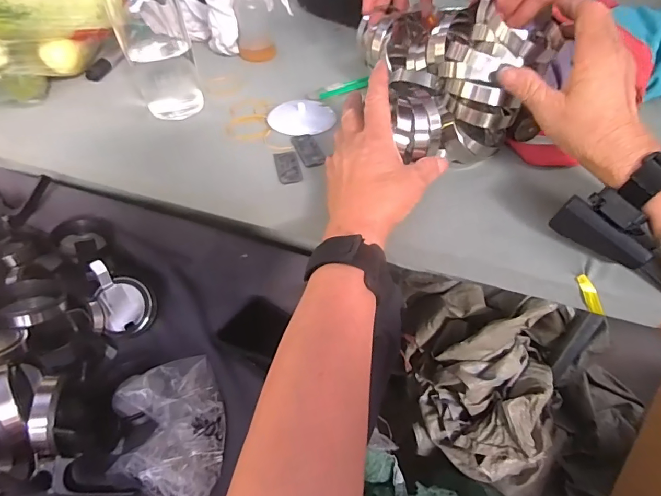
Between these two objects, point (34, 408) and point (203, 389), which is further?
point (203, 389)

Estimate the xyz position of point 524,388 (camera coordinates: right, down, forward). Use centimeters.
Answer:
(29.0, 21.0, 58.5)

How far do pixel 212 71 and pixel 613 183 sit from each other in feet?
1.677

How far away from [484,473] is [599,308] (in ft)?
1.288

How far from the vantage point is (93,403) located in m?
0.429

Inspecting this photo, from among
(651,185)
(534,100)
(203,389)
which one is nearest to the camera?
(651,185)

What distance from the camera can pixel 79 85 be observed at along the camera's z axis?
1.890 feet

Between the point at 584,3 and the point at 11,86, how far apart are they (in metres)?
0.587

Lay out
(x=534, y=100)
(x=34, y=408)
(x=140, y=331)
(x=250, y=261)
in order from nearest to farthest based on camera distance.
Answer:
(x=534, y=100) → (x=34, y=408) → (x=140, y=331) → (x=250, y=261)

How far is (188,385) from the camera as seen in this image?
0.463 meters

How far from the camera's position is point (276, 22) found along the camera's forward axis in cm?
70.5

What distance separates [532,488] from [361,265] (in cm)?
55.6

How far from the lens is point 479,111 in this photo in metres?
0.371

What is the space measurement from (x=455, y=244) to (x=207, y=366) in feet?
1.042

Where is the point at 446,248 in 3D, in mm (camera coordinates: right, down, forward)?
(96, 1, 334)

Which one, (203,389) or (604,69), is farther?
(203,389)

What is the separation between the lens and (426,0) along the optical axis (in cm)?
52.9

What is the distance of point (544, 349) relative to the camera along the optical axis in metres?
0.646

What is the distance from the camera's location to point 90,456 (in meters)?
0.411

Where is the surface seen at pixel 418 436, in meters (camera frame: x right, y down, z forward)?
(0.150, 0.318, 0.667)

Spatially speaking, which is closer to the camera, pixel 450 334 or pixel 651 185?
pixel 651 185

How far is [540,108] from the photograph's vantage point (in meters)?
0.323

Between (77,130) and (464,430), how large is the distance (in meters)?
0.651
